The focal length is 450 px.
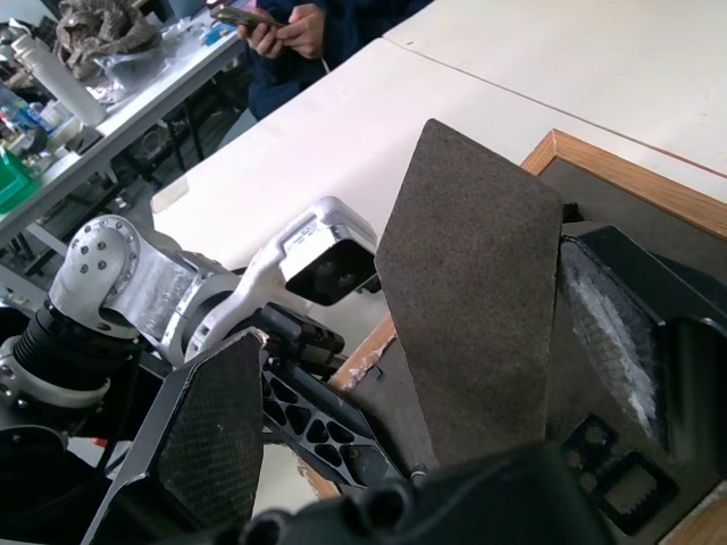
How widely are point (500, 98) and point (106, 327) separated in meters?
0.392

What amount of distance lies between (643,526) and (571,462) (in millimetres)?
21

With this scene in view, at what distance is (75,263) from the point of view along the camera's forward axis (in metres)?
0.229

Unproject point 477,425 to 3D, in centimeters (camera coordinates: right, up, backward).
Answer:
(2.7, -3.5, -10.1)

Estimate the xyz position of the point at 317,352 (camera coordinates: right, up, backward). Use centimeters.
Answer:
(-1.8, -3.6, -20.0)

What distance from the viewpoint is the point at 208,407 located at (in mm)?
79

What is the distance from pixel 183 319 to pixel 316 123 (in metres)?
0.368

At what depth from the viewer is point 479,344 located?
0.097 meters

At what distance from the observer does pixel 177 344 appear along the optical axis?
0.212 m

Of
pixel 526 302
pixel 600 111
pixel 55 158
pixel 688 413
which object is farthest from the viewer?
pixel 55 158

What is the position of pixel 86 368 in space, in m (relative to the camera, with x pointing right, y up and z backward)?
(-0.157, -0.056, -0.258)

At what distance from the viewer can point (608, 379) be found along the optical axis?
79 mm

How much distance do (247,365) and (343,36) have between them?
2.993ft

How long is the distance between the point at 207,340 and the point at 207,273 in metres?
0.036

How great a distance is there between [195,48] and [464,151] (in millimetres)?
1089

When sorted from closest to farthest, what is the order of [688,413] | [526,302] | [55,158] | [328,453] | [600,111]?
[688,413] < [526,302] < [328,453] < [600,111] < [55,158]

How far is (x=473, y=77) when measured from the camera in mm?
486

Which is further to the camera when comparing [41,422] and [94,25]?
[94,25]

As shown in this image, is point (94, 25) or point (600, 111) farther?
point (94, 25)

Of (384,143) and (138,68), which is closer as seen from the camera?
(384,143)

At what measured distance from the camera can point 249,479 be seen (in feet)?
0.274

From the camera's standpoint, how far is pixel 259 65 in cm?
88.9

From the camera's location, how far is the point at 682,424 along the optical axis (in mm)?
64
